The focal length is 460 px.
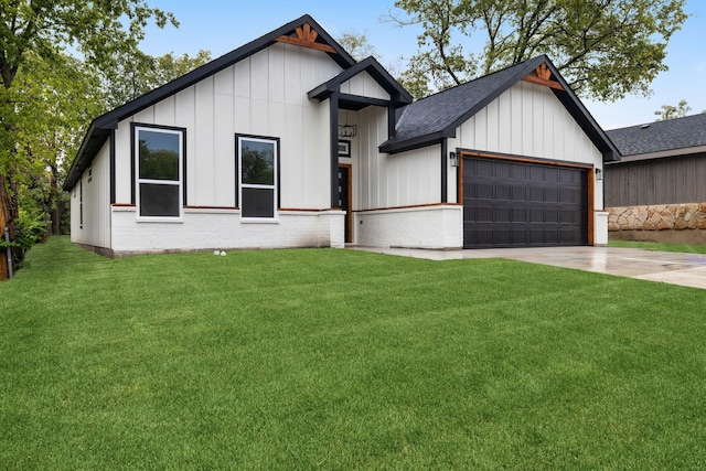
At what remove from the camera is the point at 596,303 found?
16.3 ft

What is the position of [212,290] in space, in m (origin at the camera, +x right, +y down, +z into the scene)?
(-1.70, 0.67, 5.61)

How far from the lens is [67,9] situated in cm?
1273

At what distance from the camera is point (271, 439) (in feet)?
7.45

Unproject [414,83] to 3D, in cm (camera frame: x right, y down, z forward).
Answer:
(351, -872, 2656)

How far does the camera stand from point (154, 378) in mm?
2984

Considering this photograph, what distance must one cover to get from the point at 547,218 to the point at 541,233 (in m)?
0.50

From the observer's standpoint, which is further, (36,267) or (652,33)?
(652,33)

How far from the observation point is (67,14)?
11.7 meters

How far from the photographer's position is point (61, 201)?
114 ft

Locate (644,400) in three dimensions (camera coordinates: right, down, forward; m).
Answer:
(1.73, 0.98, 2.75)

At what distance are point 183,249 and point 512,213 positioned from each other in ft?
27.1

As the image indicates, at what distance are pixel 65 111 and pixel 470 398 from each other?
14.4 metres

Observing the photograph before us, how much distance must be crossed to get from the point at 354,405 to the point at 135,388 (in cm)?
136

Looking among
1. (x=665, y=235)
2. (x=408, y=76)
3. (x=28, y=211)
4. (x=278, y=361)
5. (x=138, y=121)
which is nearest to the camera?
(x=278, y=361)

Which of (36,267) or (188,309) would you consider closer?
(188,309)

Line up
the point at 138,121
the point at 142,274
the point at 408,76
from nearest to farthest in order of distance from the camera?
1. the point at 142,274
2. the point at 138,121
3. the point at 408,76

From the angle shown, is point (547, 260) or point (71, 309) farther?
point (547, 260)

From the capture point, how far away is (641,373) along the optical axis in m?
3.18

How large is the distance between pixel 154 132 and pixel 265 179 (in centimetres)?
264

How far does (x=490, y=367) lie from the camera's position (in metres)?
3.22

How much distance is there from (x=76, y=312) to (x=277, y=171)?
733 cm

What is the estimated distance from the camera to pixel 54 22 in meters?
12.1
